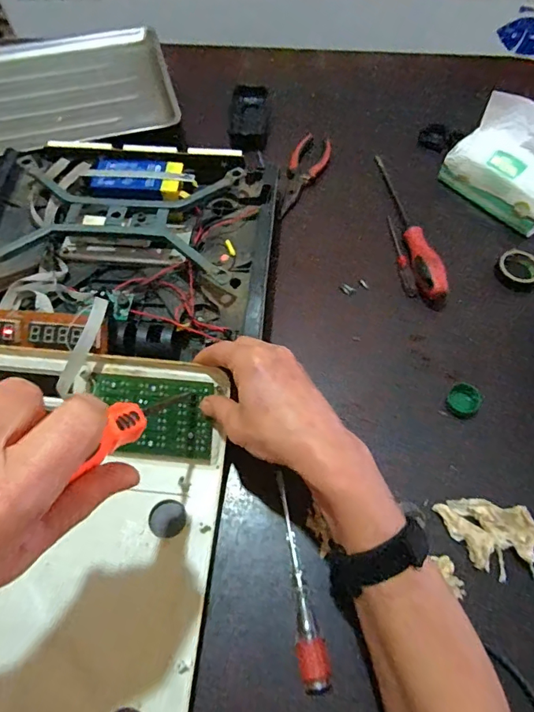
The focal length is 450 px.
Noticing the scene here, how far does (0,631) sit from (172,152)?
20.05 inches

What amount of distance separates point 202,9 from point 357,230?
0.940m

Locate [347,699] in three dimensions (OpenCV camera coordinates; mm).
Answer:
(61, 259, 340)

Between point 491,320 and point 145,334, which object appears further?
point 491,320

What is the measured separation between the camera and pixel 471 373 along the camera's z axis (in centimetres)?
47.3

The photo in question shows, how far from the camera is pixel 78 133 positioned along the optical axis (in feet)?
1.984

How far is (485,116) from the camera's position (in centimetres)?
56.6

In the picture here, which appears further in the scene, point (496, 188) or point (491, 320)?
point (496, 188)

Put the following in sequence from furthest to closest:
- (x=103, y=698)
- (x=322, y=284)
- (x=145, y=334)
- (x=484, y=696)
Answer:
(x=322, y=284)
(x=145, y=334)
(x=103, y=698)
(x=484, y=696)

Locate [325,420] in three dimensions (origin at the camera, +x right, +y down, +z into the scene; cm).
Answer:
(4.2, 4.6, 32.4)

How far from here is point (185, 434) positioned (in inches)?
16.13

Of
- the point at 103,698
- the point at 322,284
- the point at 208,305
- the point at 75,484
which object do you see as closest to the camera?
the point at 75,484

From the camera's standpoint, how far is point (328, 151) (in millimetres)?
627

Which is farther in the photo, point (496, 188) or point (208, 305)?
point (496, 188)

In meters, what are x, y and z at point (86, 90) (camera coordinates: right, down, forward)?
(-0.259, -0.381, 0.661)

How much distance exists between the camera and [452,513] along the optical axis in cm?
39.5

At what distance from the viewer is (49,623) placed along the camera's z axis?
0.359m

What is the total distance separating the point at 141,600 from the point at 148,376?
0.606ft

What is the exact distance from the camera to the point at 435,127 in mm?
645

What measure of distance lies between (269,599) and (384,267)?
0.374 meters

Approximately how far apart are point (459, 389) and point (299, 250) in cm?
24.6

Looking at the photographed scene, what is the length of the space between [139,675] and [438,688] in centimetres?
21.7

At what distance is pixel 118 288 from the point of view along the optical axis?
0.482 meters
